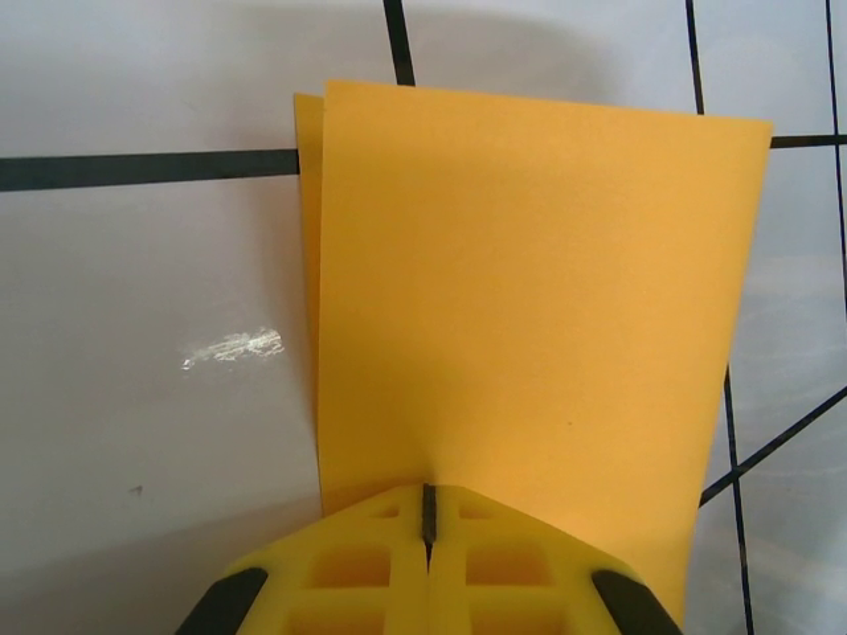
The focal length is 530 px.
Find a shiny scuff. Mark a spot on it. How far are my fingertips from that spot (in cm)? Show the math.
Where the fingertips would meet: at (428, 511), depth ≈ 9.4 cm
Shiny scuff: at (232, 348), depth ≈ 7.7 cm
Ahead = object depth − fingertip depth = 7.7 − 9.4 = -1.7 cm
Right of the fingertips ≈ -2.9 cm
Down from the fingertips ≈ -3.0 cm
Total distance = √(ahead² + right² + down²) = √((-1.7)² + (-2.9)² + (-3.0)²) = 4.5 cm
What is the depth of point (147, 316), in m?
0.071
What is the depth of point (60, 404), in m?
0.066
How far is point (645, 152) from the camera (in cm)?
9.4
